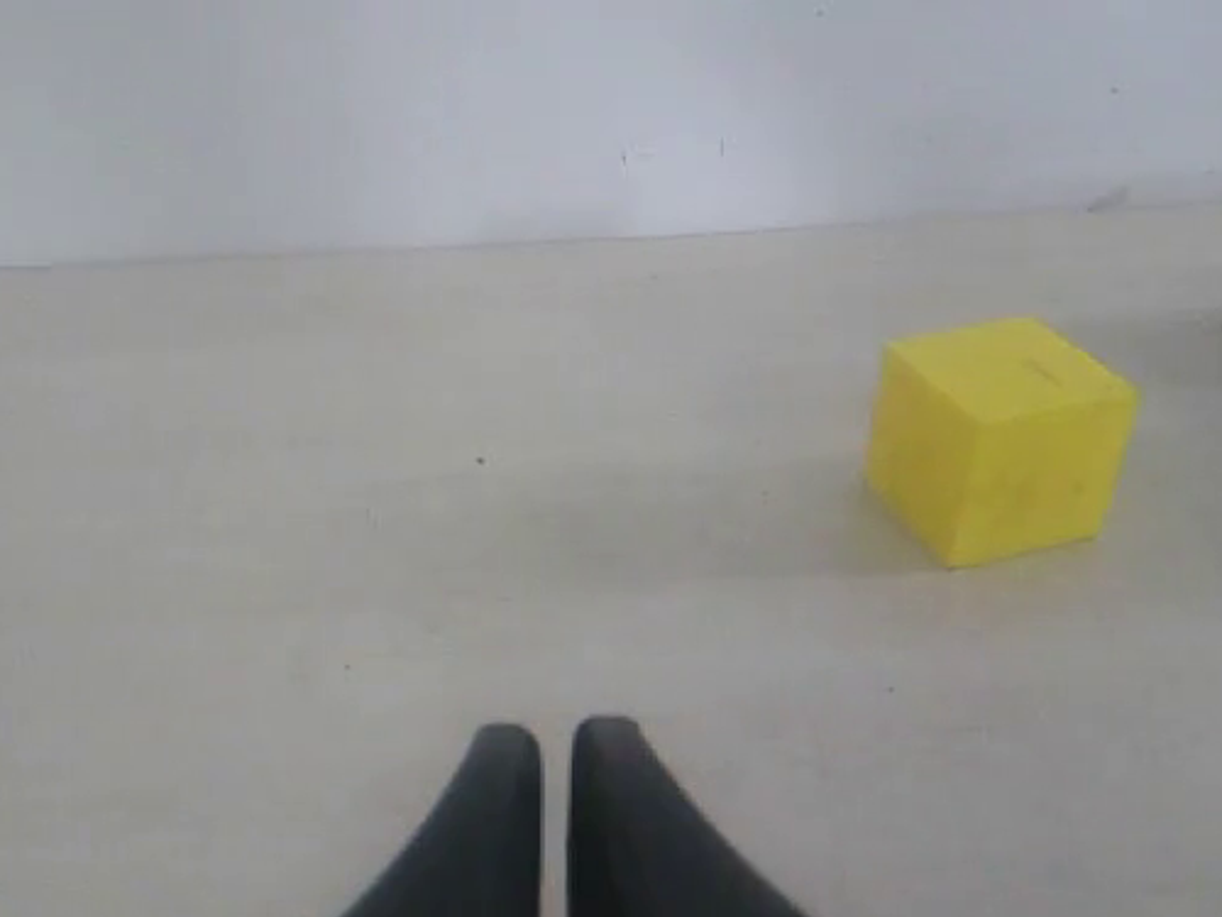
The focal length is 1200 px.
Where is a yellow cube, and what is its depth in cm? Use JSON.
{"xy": [1003, 426], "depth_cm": 37.4}
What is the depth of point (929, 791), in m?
0.325
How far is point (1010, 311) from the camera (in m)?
0.569
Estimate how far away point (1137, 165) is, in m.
0.673
